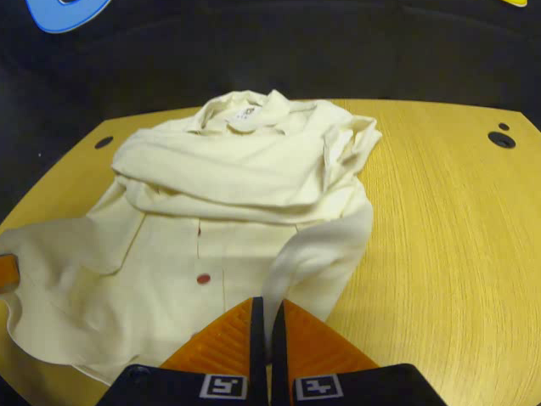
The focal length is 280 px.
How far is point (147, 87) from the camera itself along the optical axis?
1.812ft

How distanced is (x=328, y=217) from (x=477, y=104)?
19.26 inches

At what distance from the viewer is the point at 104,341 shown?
20.8cm

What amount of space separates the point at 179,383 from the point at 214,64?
0.58 metres

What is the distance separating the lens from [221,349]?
9.4 centimetres

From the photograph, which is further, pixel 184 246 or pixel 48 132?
pixel 48 132

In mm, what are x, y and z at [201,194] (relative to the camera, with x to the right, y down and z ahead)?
(-81, -10, 312)

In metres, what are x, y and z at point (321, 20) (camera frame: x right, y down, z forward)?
(0.090, -0.352, 0.361)

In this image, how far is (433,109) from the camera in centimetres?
44.2

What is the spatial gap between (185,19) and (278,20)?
176mm

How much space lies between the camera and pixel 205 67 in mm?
493

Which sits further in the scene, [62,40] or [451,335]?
[62,40]

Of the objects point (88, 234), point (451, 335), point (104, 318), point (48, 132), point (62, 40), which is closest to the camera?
point (451, 335)

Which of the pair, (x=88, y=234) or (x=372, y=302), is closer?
(x=372, y=302)

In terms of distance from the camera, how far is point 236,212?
0.31m

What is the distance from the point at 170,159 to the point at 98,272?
7.54 inches

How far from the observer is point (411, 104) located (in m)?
0.47

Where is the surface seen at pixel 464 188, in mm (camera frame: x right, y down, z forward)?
(255, -19, 289)

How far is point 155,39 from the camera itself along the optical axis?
423 mm

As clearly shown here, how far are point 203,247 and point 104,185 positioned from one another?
10.75 inches

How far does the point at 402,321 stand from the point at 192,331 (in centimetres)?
19.3

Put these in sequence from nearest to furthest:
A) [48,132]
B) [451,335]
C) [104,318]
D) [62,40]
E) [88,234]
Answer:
[451,335], [104,318], [88,234], [62,40], [48,132]

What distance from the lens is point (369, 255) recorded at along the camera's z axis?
10.18 inches
